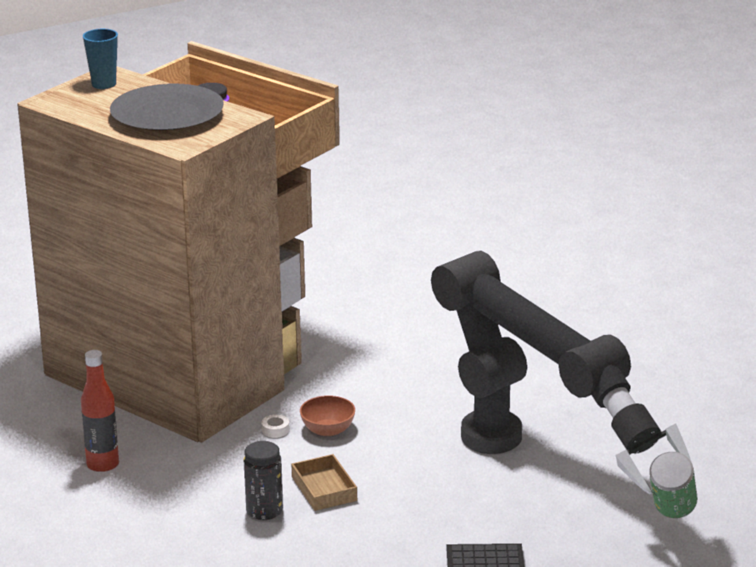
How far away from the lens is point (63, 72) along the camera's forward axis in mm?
5534

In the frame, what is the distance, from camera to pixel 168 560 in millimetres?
3624

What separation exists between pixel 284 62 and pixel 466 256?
72.87 inches

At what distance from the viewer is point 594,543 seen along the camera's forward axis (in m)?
3.653

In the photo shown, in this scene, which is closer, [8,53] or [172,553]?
[172,553]

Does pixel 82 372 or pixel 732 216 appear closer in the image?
pixel 82 372

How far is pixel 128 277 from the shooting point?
389.1cm

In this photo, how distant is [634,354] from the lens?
4.220m

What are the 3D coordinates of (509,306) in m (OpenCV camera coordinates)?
(0.234, 0.041, 3.783)

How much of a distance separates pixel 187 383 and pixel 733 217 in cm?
146.5

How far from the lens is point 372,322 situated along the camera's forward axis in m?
4.346

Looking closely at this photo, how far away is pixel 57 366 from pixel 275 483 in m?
0.658

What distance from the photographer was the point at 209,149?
371.9 cm

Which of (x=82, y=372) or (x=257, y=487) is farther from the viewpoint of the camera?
(x=82, y=372)

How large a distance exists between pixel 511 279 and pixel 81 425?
1016 millimetres

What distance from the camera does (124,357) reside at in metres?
3.991

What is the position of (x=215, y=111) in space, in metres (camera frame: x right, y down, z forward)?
(-0.293, -0.310, 3.822)
